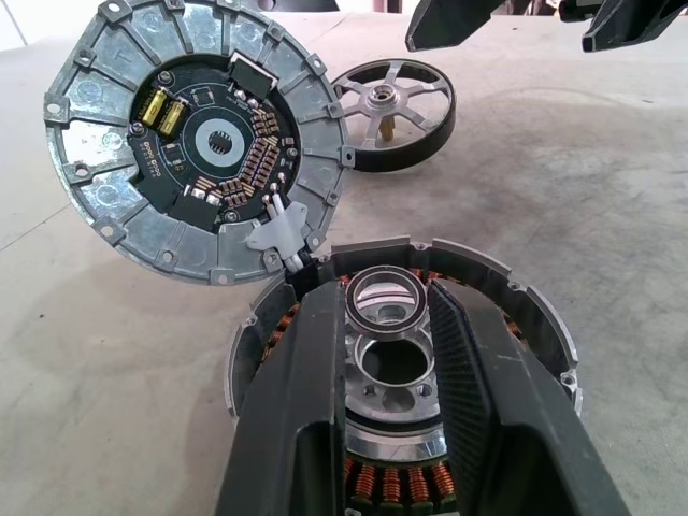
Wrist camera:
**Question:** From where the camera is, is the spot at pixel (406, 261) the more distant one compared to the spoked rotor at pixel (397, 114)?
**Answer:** no

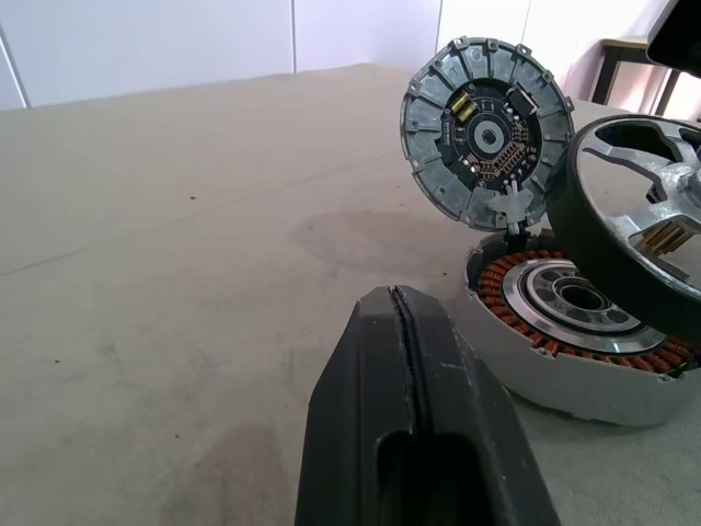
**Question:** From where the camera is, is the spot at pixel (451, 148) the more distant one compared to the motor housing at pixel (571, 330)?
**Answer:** yes

